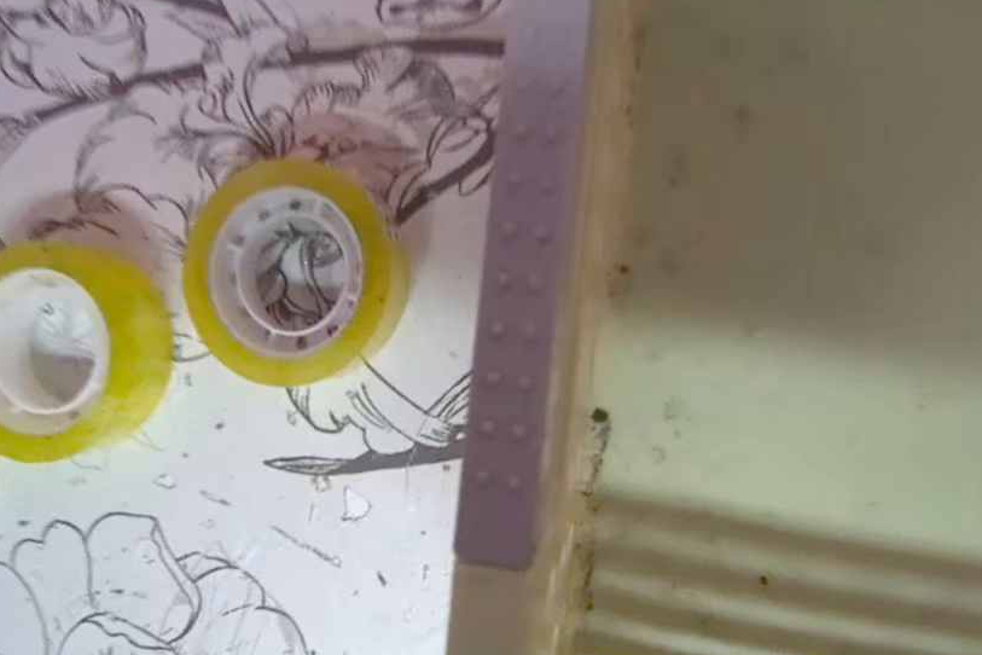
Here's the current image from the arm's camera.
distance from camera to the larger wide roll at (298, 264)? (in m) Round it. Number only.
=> 0.20
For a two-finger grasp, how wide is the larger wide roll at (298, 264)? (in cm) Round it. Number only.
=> 5
